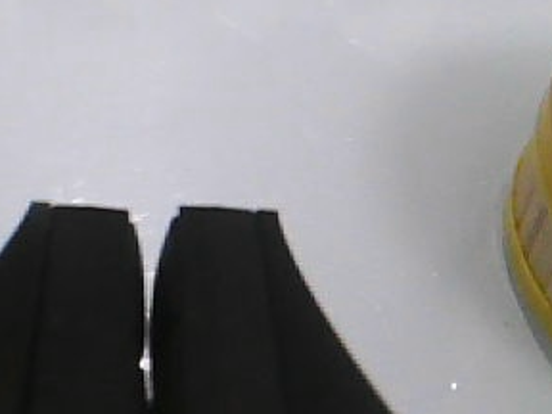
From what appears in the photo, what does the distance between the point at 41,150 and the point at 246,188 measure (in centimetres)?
11.1

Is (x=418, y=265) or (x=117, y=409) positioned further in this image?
(x=418, y=265)

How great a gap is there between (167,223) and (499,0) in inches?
10.93

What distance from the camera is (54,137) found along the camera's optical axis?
0.497 meters

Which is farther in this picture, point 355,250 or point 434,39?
point 434,39

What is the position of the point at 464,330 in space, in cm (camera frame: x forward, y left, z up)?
(44.9, -8.3, -5.3)

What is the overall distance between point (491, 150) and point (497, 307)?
10.0 cm

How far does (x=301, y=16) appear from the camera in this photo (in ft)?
1.911

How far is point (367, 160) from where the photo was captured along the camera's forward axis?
51.0cm

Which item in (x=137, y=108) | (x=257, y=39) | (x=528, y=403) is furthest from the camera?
(x=257, y=39)

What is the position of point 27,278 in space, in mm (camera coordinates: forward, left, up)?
(98, 26, -8)

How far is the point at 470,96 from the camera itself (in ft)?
1.801

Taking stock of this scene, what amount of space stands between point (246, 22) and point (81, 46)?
104 mm

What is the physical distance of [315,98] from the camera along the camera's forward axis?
0.536 metres

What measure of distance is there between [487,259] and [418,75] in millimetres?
129

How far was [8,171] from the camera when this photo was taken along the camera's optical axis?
47.9 cm

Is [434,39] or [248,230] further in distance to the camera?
[434,39]

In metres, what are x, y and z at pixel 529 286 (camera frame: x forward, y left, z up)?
(0.453, -0.112, -0.034)

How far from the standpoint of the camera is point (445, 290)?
0.462 meters

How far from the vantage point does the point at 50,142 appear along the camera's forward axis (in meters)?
0.494

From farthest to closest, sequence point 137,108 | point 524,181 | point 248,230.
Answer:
point 137,108, point 524,181, point 248,230

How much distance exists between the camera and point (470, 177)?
20.05 inches
